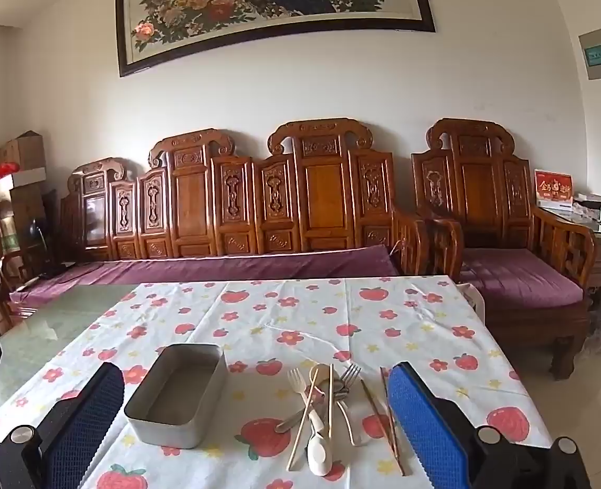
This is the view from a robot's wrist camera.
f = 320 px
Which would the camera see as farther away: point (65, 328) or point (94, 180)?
point (94, 180)
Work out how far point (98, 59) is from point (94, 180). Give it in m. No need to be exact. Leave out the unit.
0.85
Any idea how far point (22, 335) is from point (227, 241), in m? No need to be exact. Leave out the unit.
1.11
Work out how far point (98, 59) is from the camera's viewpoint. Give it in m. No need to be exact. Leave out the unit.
1.56
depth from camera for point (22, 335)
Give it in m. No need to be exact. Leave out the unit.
0.68
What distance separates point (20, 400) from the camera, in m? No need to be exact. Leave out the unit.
0.42
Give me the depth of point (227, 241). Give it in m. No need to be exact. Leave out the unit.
1.65
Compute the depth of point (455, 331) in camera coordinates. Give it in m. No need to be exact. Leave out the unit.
0.63
